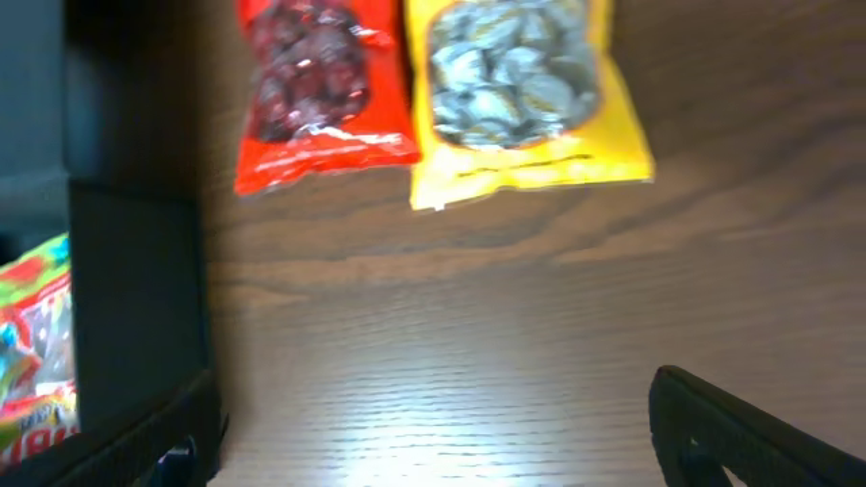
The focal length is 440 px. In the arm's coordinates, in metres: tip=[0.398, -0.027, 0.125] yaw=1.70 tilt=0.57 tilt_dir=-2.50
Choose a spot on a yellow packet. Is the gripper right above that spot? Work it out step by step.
Yellow packet: pixel (528, 126)
Going straight down, the gripper lands at: (510, 325)
Offset right in the picture: about 0.012 m
Offset up in the picture: about 0.094 m
Picture right, in the arm's axes = (cos(yaw), sin(yaw)) = (cos(1.70), sin(1.70)) = (-0.129, 0.992)
Picture up, in the arm's axes = (-sin(yaw), cos(yaw)) = (-0.992, -0.129)
Move = offset right * picture right + offset up * picture up = 0.012 * (-0.129, 0.992) + 0.094 * (-0.992, -0.129) = (-0.095, 0.000) m
Target = tip + move = (0.398, -0.027) + (-0.095, 0.000) = (0.303, -0.027) m
Length of the move = sqrt((-0.095)^2 + 0.000^2) = 0.095 m
Lined up (within 0.02 m)? 0.095 >= 0.02, so no
